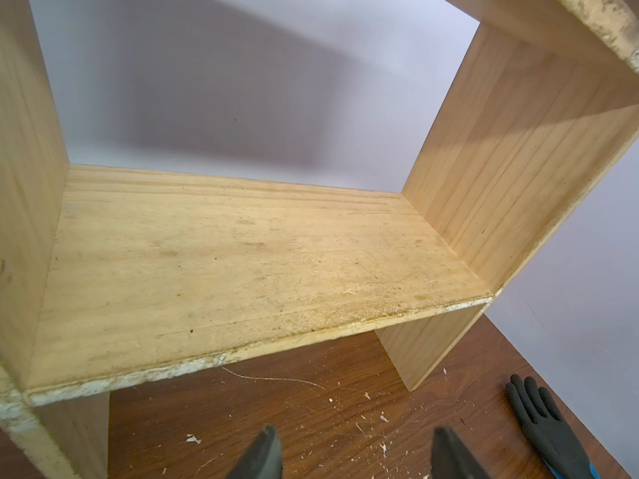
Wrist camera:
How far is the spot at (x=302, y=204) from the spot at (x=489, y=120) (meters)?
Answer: Looks like 0.217 meters.
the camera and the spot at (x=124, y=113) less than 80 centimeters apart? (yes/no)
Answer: Yes.
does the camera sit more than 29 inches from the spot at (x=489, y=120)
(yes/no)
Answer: No.
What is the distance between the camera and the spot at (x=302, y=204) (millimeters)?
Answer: Approximately 327 millimeters.
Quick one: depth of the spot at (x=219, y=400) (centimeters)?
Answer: Depth: 35.8 centimeters.
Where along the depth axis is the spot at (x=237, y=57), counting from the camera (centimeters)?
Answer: Roughly 42.3 centimeters.
